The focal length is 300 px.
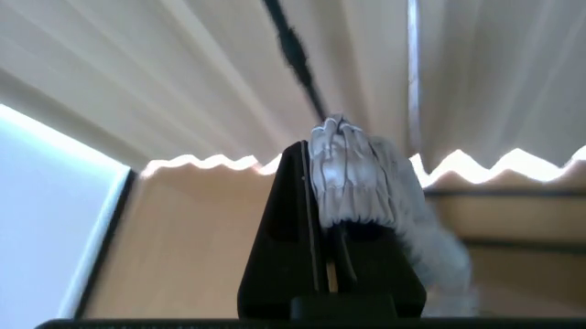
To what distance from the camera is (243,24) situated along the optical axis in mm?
625

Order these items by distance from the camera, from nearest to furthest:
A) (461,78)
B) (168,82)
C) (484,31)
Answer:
1. (484,31)
2. (461,78)
3. (168,82)

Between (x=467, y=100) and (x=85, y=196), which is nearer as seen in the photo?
(x=467, y=100)

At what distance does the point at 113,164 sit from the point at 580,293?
1.860 m

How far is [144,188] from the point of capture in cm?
162.3

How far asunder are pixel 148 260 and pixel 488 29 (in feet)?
5.011

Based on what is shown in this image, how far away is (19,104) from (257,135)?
0.857 m

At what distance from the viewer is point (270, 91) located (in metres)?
0.812

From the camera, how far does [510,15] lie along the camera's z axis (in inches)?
20.08

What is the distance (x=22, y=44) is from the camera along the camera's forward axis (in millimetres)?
836

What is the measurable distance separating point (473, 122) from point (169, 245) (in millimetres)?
1317

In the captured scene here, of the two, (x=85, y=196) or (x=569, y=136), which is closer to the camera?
(x=569, y=136)

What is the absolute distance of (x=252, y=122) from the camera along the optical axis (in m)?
1.081

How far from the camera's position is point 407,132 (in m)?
0.846

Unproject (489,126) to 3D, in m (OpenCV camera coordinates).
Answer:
(0.533, -0.095, 0.785)

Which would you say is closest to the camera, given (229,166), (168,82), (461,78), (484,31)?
(484,31)

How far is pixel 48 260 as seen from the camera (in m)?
1.268

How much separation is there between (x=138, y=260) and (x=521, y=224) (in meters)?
1.564

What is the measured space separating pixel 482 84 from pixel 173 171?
1.417 metres

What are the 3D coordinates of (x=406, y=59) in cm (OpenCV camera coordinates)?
(23.9, -20.9, 60.5)

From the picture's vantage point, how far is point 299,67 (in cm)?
43.2

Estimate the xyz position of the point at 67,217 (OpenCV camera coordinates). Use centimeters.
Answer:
(-98.2, 24.9, 131.6)

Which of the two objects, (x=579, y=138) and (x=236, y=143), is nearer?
(x=579, y=138)
